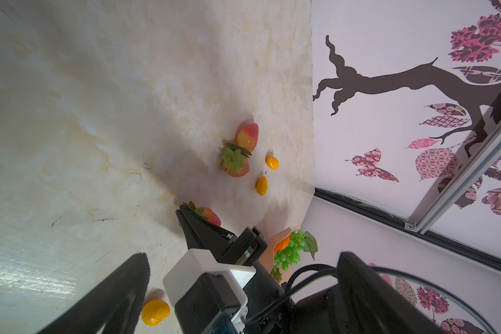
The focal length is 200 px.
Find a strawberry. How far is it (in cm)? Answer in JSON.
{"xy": [247, 136], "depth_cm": 30.8}
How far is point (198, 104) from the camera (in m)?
0.245
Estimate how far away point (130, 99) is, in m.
0.180
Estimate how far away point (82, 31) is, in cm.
14.3
